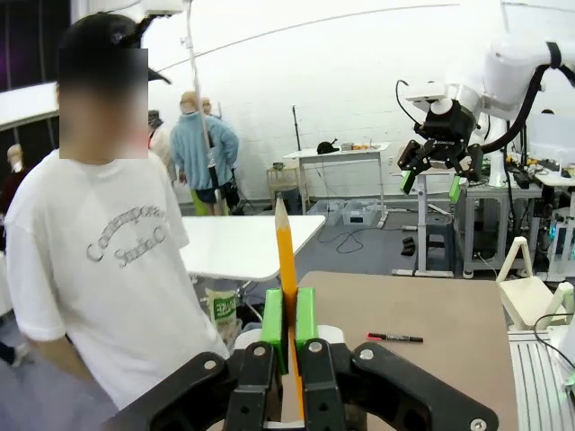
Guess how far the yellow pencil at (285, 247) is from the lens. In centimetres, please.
14 cm
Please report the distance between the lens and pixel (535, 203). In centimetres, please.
185 cm
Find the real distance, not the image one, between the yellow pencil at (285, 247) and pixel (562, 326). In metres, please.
1.01 m
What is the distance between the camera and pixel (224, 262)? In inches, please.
49 in
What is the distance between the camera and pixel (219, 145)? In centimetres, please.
259 cm
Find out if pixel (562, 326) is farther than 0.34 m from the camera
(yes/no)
yes
